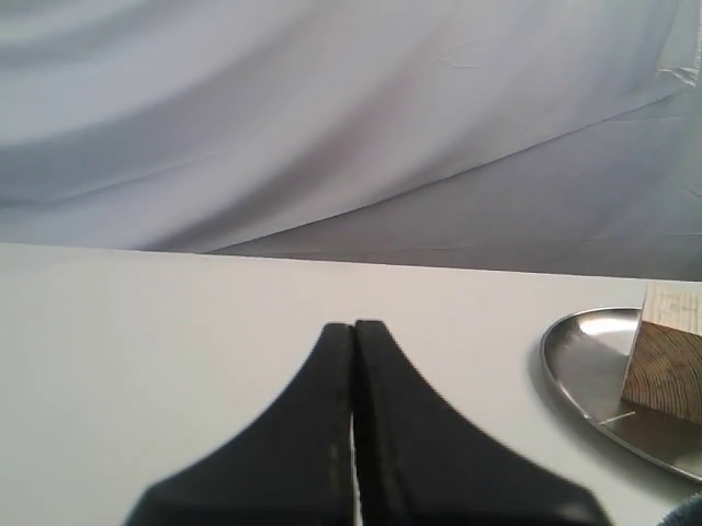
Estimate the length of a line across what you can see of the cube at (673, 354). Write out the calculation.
Real span ≈ 11.0 cm
Edges: (660, 411), (689, 292)
Apparent span = sqrt((689 - 660)^2 + (411 - 292)^2) = 122 px
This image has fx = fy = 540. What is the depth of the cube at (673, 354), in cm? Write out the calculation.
Depth = focal length * real span / apparent span = 540 * 11.0 / 122 = 48.7 cm
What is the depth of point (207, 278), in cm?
65.5
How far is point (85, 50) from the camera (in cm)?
101.2
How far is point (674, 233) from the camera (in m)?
1.147
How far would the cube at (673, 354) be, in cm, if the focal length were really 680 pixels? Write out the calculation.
Depth = focal length * real span / apparent span = 680 * 11.0 / 122 = 61.3 cm
